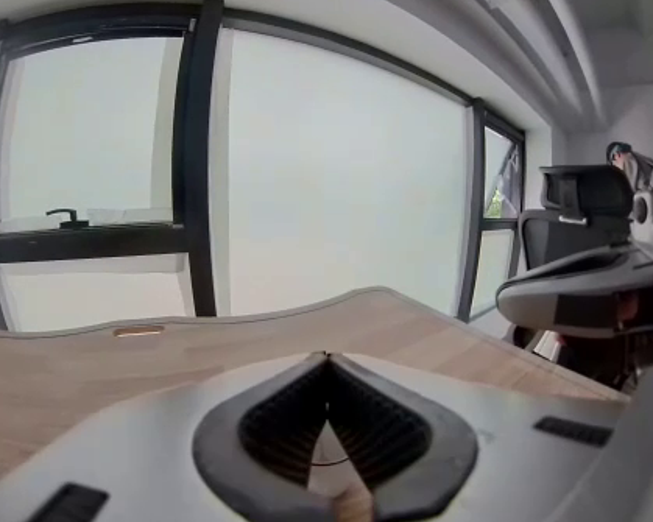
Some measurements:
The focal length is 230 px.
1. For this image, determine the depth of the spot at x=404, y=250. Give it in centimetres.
131.7
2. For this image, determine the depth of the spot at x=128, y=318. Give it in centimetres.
74.3
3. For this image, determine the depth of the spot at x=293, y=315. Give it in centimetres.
56.8
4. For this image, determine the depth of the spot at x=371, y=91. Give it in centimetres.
99.5
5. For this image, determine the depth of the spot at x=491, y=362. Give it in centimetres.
37.0
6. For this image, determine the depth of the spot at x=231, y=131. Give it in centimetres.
78.4
